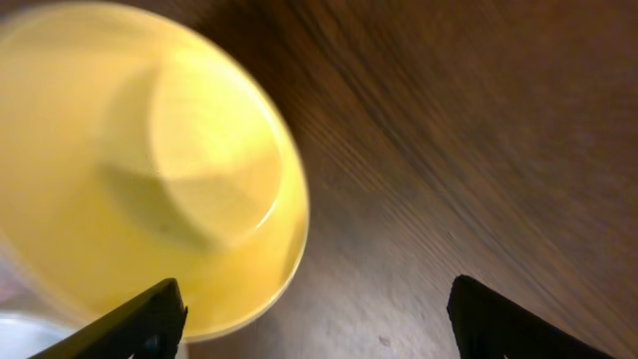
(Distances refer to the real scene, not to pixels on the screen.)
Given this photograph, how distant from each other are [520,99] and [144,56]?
0.16 meters

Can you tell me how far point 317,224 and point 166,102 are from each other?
0.09 meters

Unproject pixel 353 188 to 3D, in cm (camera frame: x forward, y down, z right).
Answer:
(15.6, 0.4, 1.6)

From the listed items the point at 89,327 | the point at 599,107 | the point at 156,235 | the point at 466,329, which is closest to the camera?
the point at 89,327

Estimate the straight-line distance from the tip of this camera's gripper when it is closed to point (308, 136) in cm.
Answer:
7.7

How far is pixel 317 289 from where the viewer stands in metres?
0.18

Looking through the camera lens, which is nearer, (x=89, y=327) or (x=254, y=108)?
(x=89, y=327)

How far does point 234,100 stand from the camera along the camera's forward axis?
146 mm

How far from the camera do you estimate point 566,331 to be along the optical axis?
0.17 m

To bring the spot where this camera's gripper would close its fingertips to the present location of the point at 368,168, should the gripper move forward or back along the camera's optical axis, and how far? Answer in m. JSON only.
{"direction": "forward", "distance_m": 0.057}

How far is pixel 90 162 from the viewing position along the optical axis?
5.72 inches

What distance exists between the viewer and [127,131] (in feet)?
0.49

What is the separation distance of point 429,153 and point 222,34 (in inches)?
4.12

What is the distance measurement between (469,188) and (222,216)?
0.396 feet

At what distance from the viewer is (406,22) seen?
130mm

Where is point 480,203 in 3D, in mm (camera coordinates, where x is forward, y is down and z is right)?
(152, 11, 76)

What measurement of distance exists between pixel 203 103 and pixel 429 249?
130 millimetres

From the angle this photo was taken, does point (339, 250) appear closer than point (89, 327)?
No

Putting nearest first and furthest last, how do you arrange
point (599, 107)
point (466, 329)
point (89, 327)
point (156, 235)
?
point (89, 327) → point (466, 329) → point (599, 107) → point (156, 235)

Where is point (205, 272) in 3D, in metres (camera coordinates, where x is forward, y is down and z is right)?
(0.158, 0.045, -0.056)

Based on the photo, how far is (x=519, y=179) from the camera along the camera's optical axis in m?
0.15

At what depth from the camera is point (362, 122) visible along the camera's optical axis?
0.14 m

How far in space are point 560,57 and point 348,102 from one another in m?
0.09

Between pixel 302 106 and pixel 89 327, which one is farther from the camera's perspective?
pixel 302 106

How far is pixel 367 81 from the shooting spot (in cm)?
13.9

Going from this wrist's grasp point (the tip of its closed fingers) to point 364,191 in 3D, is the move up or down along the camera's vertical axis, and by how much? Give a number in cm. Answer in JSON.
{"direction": "up", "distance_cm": 2.8}

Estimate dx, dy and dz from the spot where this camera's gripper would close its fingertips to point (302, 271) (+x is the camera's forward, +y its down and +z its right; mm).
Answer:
(80, 15, -8)
